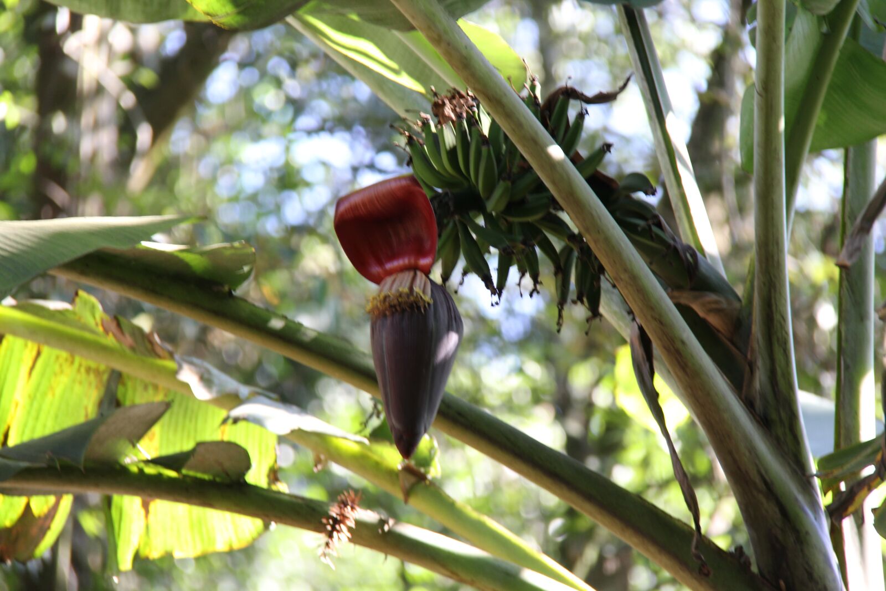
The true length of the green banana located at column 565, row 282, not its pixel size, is 0.11 metres.
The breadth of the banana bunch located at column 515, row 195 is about 0.30 metres.
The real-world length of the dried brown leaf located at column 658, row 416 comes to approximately 0.31 metres.
